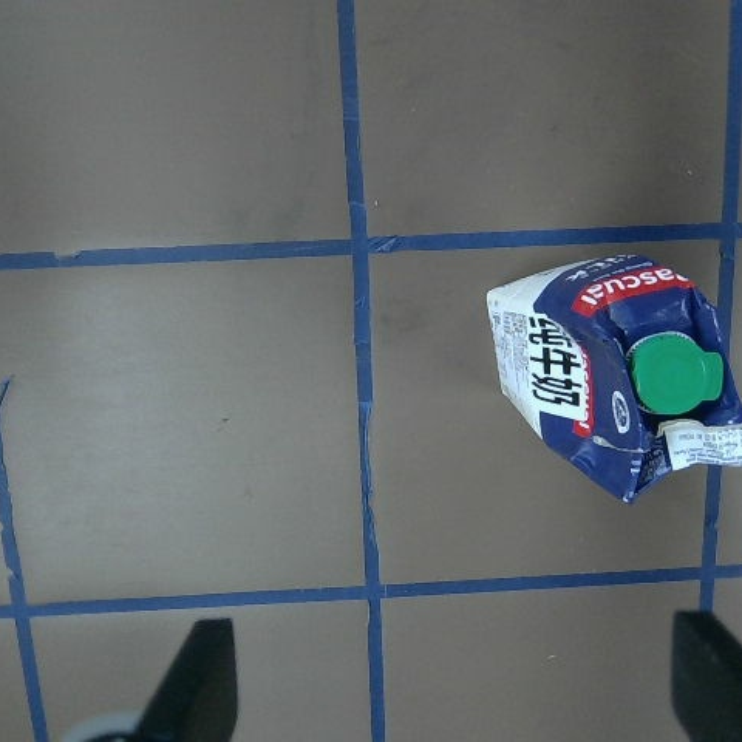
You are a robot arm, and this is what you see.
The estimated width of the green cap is 3.5 cm.
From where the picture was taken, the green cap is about 27.9 cm away.
